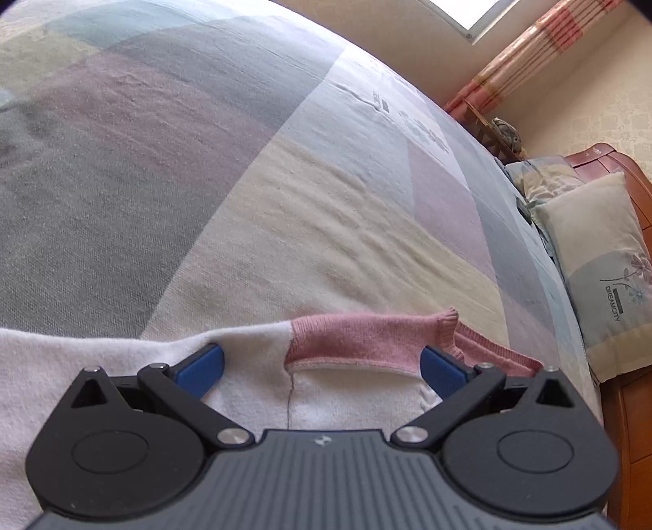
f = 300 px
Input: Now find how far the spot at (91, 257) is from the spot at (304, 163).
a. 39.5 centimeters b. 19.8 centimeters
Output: b
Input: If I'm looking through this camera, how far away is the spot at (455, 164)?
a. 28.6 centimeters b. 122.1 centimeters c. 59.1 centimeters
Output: c
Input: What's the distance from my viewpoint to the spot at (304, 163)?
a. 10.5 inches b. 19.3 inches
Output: a
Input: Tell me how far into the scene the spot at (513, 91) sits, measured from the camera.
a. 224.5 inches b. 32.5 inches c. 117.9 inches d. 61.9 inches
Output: d
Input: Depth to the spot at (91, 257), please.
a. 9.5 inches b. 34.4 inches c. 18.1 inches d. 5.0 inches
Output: d
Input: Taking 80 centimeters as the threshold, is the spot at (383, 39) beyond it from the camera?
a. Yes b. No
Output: a
